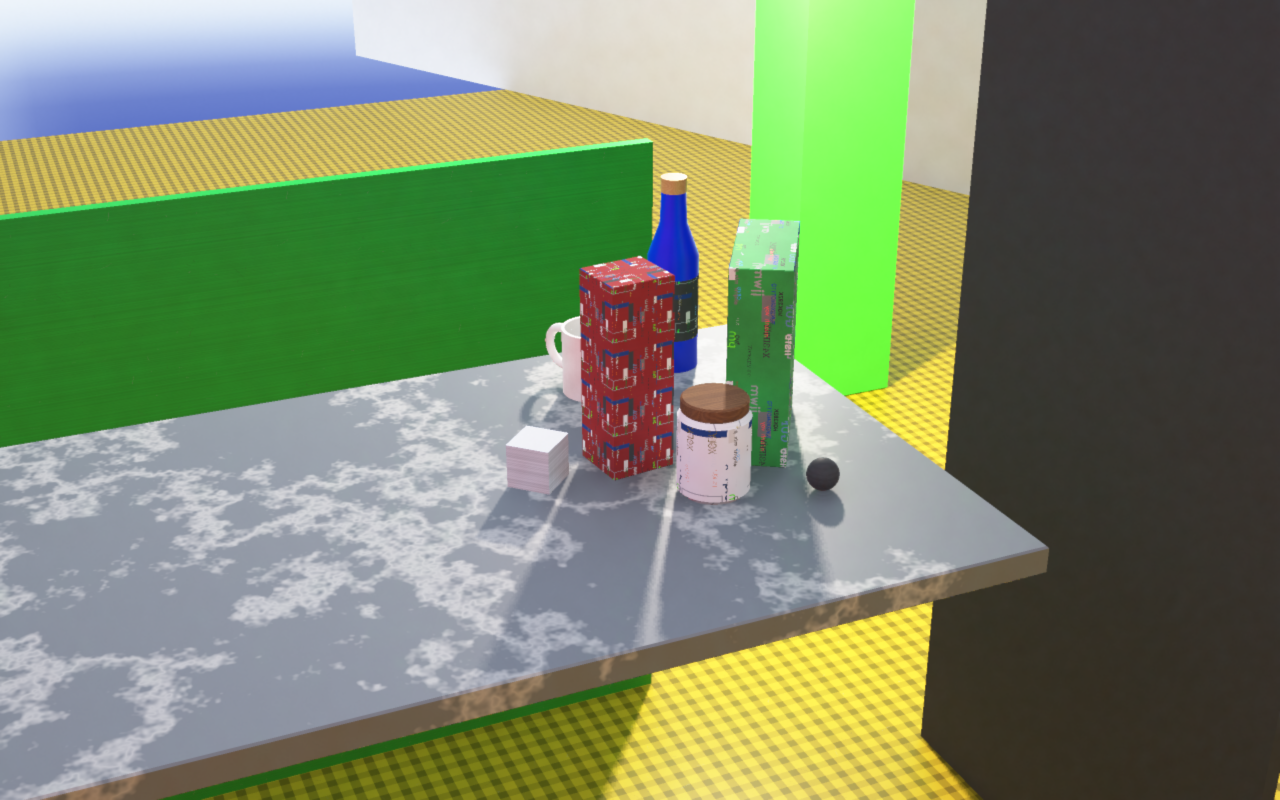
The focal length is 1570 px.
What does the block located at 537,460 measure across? 0.06 meters
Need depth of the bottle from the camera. 1.80 meters
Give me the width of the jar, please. 0.07 meters
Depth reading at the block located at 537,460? 1.57 meters
